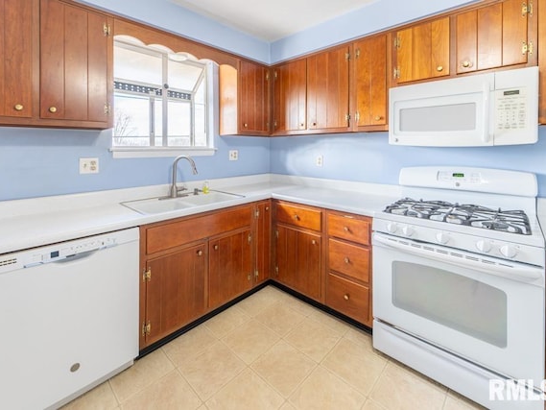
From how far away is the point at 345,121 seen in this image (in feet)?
8.02

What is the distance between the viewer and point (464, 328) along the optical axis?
61.5 inches

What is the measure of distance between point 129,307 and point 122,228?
477mm

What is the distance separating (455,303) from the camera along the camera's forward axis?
62.8 inches

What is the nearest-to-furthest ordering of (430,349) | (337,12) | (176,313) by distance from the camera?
(430,349) → (176,313) → (337,12)

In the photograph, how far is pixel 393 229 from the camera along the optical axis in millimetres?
1782

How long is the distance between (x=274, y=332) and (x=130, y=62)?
7.81 ft

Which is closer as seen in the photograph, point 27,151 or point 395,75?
point 27,151

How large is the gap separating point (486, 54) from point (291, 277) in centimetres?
210

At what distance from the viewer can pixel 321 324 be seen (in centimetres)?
228

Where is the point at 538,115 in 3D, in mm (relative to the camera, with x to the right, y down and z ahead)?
(1443, -485, 1597)

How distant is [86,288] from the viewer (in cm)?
152

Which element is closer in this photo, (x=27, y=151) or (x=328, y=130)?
(x=27, y=151)

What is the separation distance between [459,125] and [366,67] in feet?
2.77

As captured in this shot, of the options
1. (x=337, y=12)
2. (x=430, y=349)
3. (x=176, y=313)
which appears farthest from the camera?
(x=337, y=12)

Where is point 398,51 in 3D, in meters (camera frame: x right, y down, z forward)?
(0.89, -1.09, 2.09)

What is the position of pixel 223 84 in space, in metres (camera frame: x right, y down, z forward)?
(-0.49, -1.17, 2.86)

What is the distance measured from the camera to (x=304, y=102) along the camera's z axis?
9.05ft

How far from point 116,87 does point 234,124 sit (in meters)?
0.99

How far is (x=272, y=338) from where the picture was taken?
82.9 inches

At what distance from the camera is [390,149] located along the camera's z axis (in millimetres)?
2473

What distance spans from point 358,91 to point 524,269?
5.32ft

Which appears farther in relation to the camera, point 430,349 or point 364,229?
point 364,229
